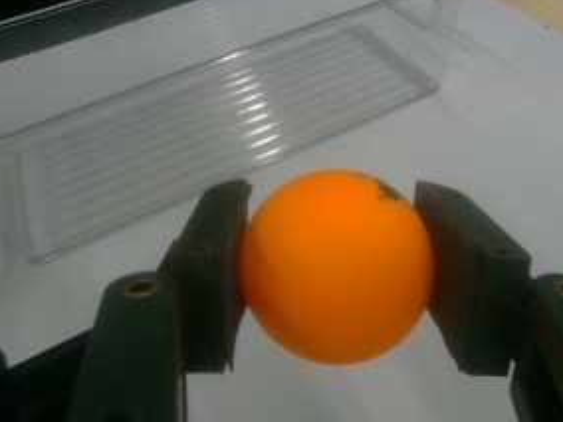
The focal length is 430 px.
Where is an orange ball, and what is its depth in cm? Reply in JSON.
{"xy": [336, 260], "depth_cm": 7.6}
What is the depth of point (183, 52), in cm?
27.7
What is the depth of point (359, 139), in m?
0.25
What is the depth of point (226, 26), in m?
0.28
